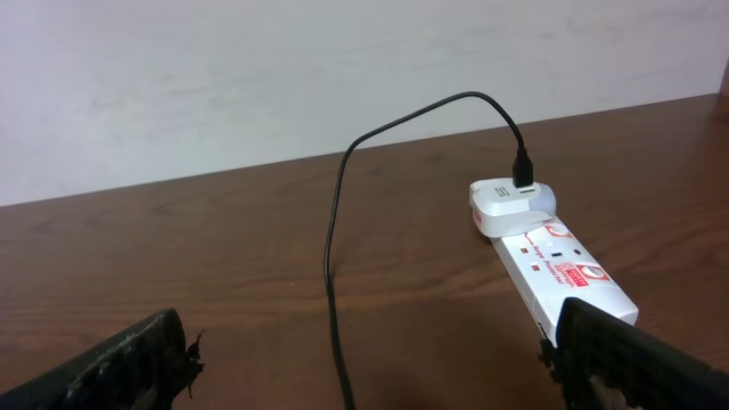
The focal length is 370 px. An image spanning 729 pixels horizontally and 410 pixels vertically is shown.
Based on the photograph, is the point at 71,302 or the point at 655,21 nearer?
the point at 71,302

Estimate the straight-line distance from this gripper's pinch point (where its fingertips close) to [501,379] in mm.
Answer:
196

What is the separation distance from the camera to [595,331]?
0.079 m

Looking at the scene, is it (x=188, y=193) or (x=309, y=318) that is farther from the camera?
(x=188, y=193)

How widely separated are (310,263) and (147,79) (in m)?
0.414

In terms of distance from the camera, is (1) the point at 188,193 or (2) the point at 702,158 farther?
(1) the point at 188,193

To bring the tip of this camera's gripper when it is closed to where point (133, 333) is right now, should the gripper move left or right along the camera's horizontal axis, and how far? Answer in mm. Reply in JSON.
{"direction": "left", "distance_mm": 47}

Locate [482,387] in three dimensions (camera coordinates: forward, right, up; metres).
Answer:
(0.243, 0.080, -0.122)

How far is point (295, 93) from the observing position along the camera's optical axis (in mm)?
577

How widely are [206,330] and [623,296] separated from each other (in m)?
0.336

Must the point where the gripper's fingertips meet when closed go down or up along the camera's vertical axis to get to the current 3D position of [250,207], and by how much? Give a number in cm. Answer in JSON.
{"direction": "up", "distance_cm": 2.8}

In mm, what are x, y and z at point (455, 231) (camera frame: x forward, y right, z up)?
(384, 97, -30)

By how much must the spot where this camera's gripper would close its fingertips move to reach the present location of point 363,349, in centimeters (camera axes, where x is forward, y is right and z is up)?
(19.0, 0.2, -7.8)

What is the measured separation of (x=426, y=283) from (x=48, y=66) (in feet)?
2.085

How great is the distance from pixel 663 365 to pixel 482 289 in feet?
0.852

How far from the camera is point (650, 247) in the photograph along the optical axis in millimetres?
327

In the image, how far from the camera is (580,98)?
0.586 meters

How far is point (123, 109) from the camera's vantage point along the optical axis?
0.586 meters

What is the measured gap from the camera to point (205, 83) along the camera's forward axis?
567 millimetres

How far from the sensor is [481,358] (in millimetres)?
261

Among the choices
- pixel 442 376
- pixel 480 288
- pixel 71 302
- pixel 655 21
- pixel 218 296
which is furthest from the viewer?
pixel 655 21

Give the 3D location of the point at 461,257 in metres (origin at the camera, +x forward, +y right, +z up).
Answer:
(0.349, 0.095, -0.052)

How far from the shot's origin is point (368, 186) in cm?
49.8

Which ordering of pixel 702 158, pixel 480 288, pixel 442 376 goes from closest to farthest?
1. pixel 442 376
2. pixel 480 288
3. pixel 702 158

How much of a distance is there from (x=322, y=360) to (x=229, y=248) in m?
0.207

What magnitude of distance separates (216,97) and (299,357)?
444 mm

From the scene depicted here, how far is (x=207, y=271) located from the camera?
0.404m
